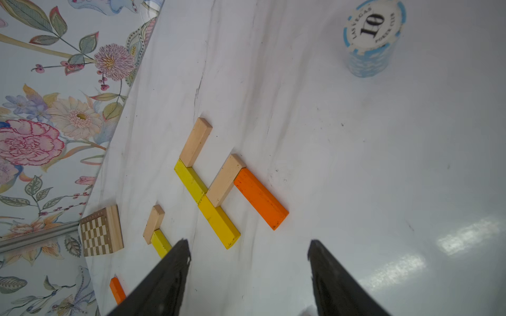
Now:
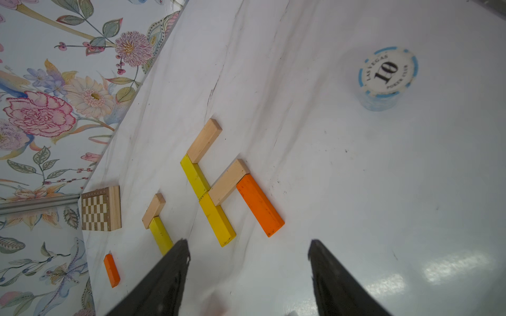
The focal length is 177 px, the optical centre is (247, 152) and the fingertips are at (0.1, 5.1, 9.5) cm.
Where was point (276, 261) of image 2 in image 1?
[285, 255]
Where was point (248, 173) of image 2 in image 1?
[244, 166]
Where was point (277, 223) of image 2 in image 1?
[281, 214]
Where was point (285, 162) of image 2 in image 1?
[281, 148]
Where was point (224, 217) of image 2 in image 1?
[225, 218]
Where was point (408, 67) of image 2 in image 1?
[395, 14]
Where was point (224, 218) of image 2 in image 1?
[226, 219]
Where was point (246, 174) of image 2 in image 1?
[242, 168]
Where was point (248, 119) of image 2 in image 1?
[237, 111]
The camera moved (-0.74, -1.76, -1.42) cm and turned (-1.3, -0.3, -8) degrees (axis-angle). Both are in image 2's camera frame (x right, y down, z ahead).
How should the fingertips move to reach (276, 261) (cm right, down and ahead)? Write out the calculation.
In image 1: (285, 255)
Lens distortion: small
With the camera's turn undone = (285, 255) rotated by (1.3, 0.3, 8) degrees = (271, 254)
Parallax in y = 254 - 261 = -7 px, too small to triangulate
Estimated depth: about 26.6 cm
Right of the camera: about 4.5 cm
Down from the camera: about 15.4 cm
Offset = (right, down, depth) - fingertips = (4.5, 15.4, 26.6) - (0.1, 5.1, 9.5) = (4.4, 10.3, 17.1) cm
Is that point where the fingertips would close? no
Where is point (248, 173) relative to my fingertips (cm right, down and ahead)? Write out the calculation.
In image 1: (244, 166)
Lens distortion: small, but non-square pixels can throw off triangulation
Estimated depth: about 28.9 cm
Right of the camera: about 0.2 cm
Down from the camera: about 3.2 cm
Offset = (right, down, depth) - fingertips = (0.2, 3.2, 28.9) - (0.1, 5.1, 9.5) = (0.1, -1.9, 19.4) cm
Is that point where the fingertips would close? no
